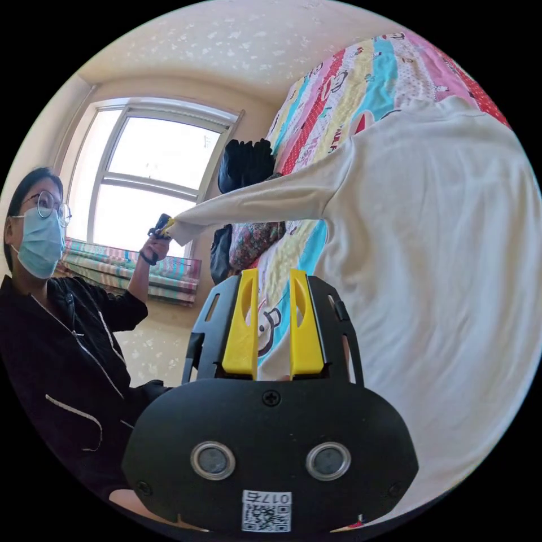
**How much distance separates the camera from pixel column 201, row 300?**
I'd estimate 189.1 cm.

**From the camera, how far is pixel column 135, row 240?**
I'd say 151.2 cm.

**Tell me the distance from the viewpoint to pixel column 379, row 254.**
It's roughly 21.5 cm from the lens.

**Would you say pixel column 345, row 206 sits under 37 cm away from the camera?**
yes

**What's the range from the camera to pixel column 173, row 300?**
Around 169.1 cm.

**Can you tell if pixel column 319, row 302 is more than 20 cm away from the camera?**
no

